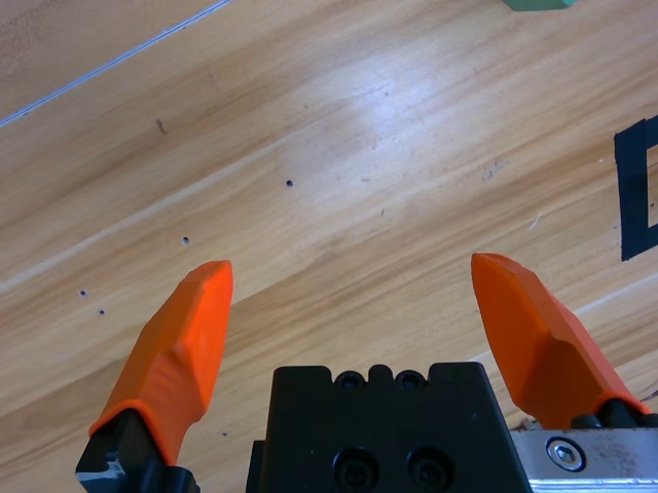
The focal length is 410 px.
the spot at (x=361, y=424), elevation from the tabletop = 6.7 inches
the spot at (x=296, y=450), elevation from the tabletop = 6.8 inches
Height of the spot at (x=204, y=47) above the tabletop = 0.0 inches
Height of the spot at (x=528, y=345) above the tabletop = 5.8 inches
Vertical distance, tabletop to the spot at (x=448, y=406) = 6.7 inches
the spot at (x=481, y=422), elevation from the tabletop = 6.9 inches
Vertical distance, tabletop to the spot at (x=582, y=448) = 7.1 inches
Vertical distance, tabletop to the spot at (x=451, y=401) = 6.6 inches
